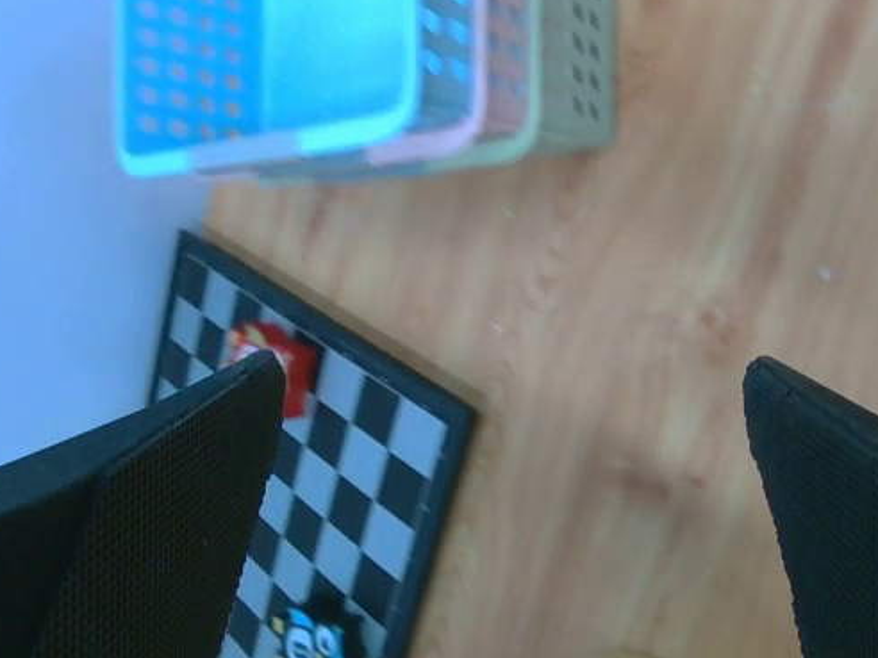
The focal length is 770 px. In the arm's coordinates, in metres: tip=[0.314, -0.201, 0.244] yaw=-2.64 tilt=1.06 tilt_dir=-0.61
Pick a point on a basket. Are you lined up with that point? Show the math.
Basket: at (288, 63)
Spot straight below the gripper: (848, 326)
Gap right in the image ≈ -0.282 m
Gap up in the image ≈ 0.140 m
Image right, in the arm's axes = (cos(yaw), sin(yaw)) = (cos(-2.64), sin(-2.64)) = (-0.877, -0.481)
Image up, in the arm's axes = (-sin(yaw), cos(yaw)) = (0.481, -0.877)
Move = gap right × image right + gap up × image up = -0.282 × (-0.877, -0.481) + 0.140 × (0.481, -0.877) = (0.315, 0.013) m
Goal = tip + move = (0.314, -0.201) + (0.315, 0.013) = (0.629, -0.188) m
Distance to move = √(0.315² + 0.013²) = 0.315 m
Lined up (within 0.02 m)? 0.315 ≥ 0.02, so no
